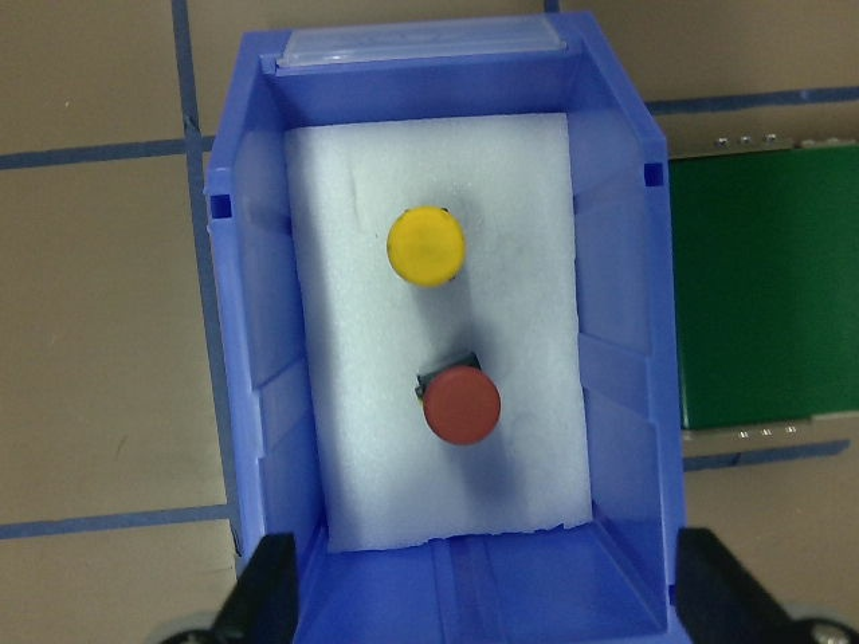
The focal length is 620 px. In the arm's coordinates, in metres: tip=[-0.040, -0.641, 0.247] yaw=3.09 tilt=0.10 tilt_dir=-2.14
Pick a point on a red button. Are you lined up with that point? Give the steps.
Red button: pixel (461, 399)
Spot straight below the gripper: (445, 433)
Error right in the picture: about 0.008 m
Error up in the picture: about 0.017 m
Picture right, in the arm's axes = (cos(yaw), sin(yaw)) = (cos(3.09), sin(3.09)) = (-0.999, 0.052)
Picture up, in the arm's axes = (-sin(yaw), cos(yaw)) = (-0.052, -0.999)
Move = error right * picture right + error up * picture up = 0.008 * (-0.999, 0.052) + 0.017 * (-0.052, -0.999) = (-0.009, -0.017) m
New position = tip + move = (-0.040, -0.641) + (-0.009, -0.017) = (-0.049, -0.658) m
Distance to move = sqrt((-0.009)^2 + (-0.017)^2) = 0.019 m
Lined up (within 0.02 m)? 0.019 < 0.02, so yes
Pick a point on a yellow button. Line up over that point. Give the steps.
Yellow button: pixel (424, 240)
Spot straight below the gripper: (445, 433)
Error right in the picture: about -0.008 m
Error up in the picture: about 0.096 m
Picture right, in the arm's axes = (cos(yaw), sin(yaw)) = (cos(3.09), sin(3.09)) = (-0.999, 0.052)
Picture up, in the arm's axes = (-sin(yaw), cos(yaw)) = (-0.052, -0.999)
Move = error right * picture right + error up * picture up = -0.008 * (-0.999, 0.052) + 0.096 * (-0.052, -0.999) = (0.003, -0.096) m
New position = tip + move = (-0.040, -0.641) + (0.003, -0.096) = (-0.037, -0.737) m
Distance to move = sqrt(0.003^2 + (-0.096)^2) = 0.096 m
Lined up before moving (within 0.02 m)? 0.096 >= 0.02, so no
